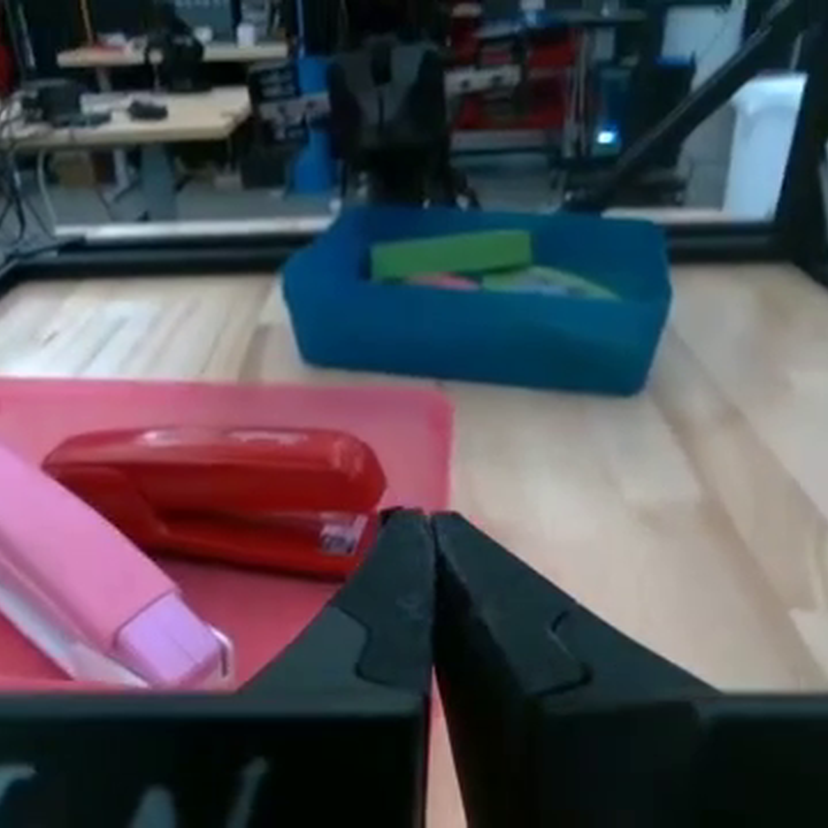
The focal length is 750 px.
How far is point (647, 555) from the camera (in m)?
0.34
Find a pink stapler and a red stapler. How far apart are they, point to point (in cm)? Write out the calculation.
Pink stapler: at (49, 562), depth ≈ 26.4 cm
Red stapler: at (233, 495), depth ≈ 32.6 cm
Difference in the image plane ≈ 5.7 cm
Depth difference = 32.6 - 26.4 = 6.2 cm
Total distance = sqrt(difference in the image plane^2 + depth difference^2) = sqrt(5.7^2 + 6.2^2) = 8.4 cm
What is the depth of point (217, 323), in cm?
60.5
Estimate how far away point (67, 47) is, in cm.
401.3
